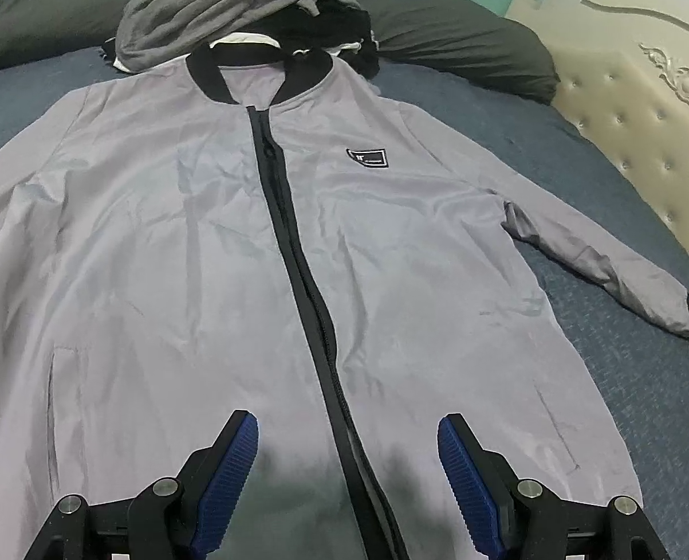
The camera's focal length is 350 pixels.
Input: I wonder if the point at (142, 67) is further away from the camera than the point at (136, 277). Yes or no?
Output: Yes.
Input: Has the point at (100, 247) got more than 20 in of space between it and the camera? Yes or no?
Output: No.
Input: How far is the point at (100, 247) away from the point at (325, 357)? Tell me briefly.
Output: Around 6.9 in.
